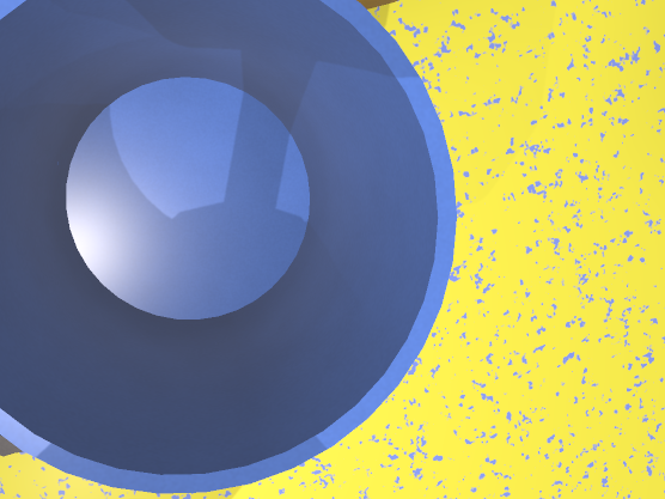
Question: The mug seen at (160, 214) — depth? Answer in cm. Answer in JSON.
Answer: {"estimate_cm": 16.5}

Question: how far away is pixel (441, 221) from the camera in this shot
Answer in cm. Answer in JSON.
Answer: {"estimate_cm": 8.7}

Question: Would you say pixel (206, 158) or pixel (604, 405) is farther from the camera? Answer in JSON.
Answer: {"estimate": "pixel (604, 405)"}

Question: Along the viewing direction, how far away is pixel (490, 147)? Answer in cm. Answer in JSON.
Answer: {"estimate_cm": 19.3}

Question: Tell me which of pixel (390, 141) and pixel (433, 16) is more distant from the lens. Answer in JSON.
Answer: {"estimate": "pixel (433, 16)"}

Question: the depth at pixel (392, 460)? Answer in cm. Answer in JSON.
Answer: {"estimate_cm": 20.0}

